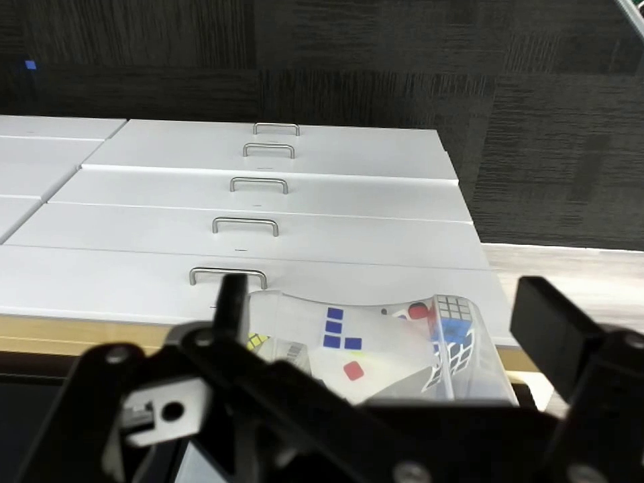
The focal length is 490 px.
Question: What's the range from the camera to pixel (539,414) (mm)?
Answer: Maybe 98 mm.

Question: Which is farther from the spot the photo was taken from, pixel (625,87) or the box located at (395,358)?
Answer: The farther one is pixel (625,87).

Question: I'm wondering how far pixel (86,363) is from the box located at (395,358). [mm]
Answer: About 362 mm.

